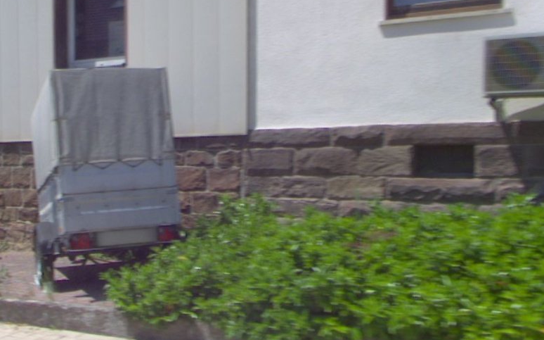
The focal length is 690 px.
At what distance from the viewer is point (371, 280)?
5091 millimetres

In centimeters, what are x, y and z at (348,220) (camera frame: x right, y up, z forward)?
(72, -48, 697)

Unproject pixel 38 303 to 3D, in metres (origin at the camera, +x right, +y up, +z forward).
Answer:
(-2.09, -1.14, 5.92)

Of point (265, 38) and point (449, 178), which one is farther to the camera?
point (265, 38)

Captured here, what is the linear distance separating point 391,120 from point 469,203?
113 centimetres

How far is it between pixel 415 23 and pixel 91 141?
140 inches

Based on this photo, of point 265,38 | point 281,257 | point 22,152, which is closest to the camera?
point 281,257

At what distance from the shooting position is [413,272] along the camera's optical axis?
4989 millimetres

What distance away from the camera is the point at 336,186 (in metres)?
7.79

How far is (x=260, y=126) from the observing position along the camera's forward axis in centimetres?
818

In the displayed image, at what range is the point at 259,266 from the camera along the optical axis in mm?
5241

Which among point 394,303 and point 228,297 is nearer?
point 394,303

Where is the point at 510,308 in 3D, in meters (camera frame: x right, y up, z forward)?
(1.46, -0.84, 4.61)

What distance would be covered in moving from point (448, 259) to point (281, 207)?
267cm

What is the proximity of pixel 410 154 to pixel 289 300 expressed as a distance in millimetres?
3116

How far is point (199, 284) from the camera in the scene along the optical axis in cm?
543

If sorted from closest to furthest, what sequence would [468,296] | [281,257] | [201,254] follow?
[468,296]
[281,257]
[201,254]

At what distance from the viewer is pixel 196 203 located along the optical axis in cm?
838

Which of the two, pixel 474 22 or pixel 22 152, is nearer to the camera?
pixel 474 22

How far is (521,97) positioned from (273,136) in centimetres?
257

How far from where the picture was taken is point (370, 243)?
6.11 m

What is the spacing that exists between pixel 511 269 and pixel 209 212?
13.7 ft

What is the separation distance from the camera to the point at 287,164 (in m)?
7.98
